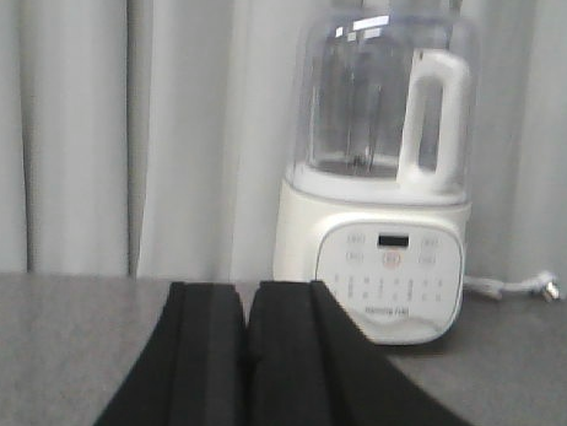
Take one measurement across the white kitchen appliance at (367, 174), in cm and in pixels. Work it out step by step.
Real span ≈ 19.9 cm
Opposite edges: (287, 167), (466, 183)
Span in pixels = √((466 - 287)² + (183 - 167)²) = 180 px
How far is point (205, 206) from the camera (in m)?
0.802
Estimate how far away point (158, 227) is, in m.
0.795
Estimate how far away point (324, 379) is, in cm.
8.7
